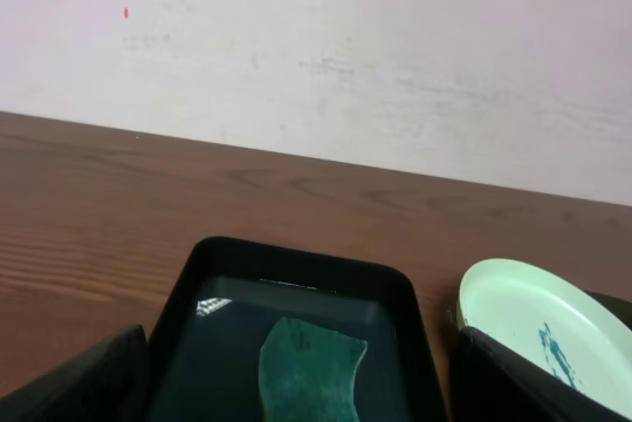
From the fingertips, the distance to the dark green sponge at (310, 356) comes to 17 centimeters.
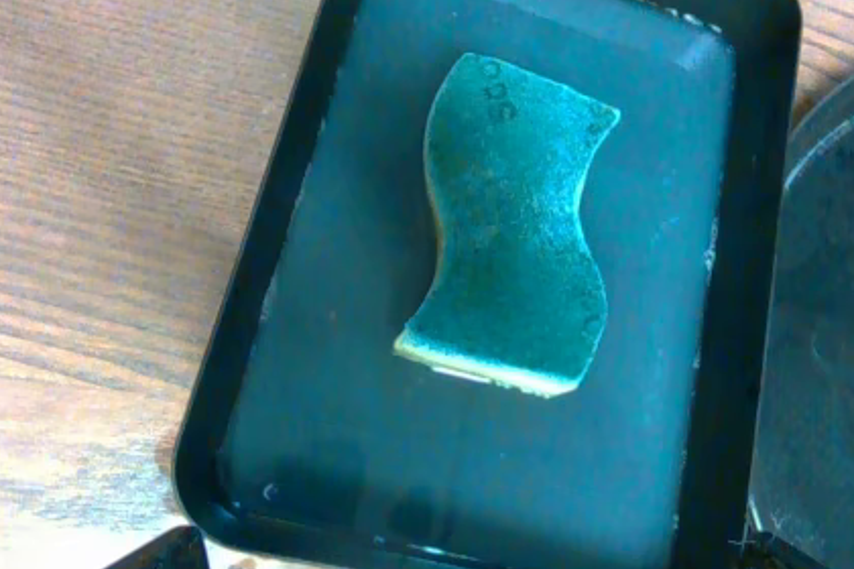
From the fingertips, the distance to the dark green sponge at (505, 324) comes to 14 centimeters.
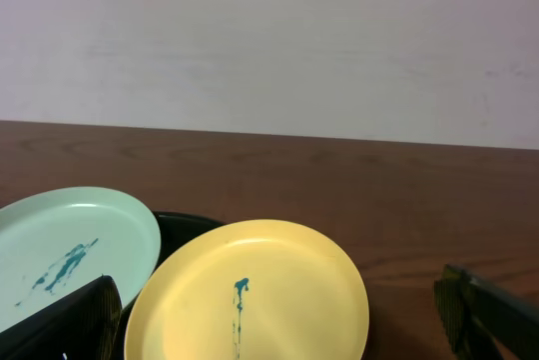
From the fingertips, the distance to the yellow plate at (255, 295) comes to 18 centimeters.
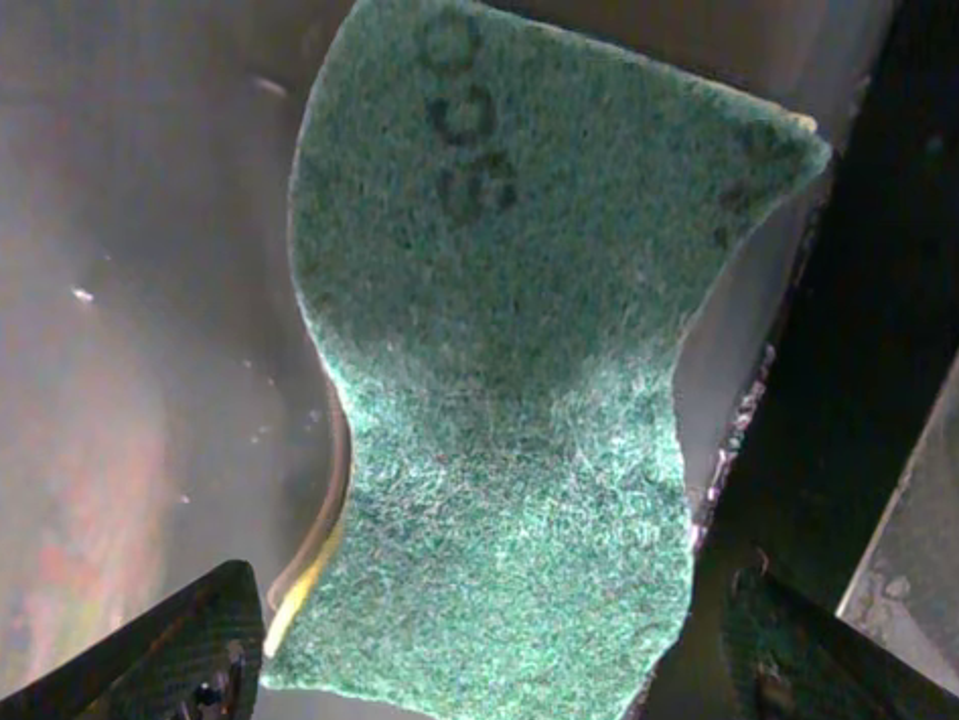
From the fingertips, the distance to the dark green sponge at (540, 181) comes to 6 centimeters.
